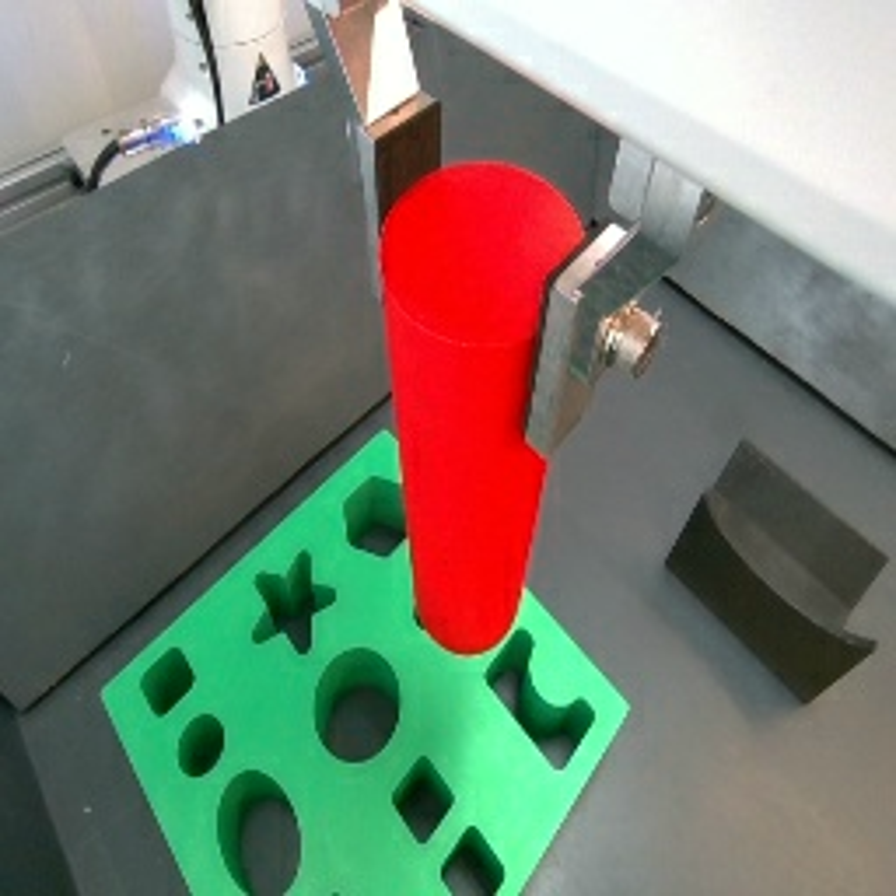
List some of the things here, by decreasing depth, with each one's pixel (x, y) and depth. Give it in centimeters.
1. black curved block: [778, 568], 43.4 cm
2. green shape sorter board: [306, 680], 33.4 cm

